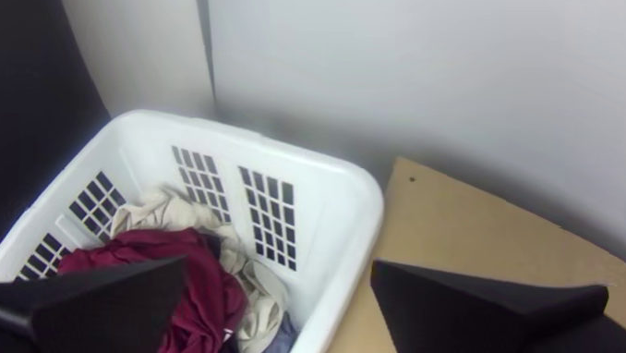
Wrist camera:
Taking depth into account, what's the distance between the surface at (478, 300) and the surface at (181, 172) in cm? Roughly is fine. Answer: ~47 centimetres
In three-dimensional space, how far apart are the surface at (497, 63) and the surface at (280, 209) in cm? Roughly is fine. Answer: ~35 centimetres
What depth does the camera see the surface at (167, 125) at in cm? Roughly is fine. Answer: ~41 centimetres
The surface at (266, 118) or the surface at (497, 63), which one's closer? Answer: The surface at (497, 63)
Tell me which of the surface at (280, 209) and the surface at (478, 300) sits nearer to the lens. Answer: The surface at (478, 300)
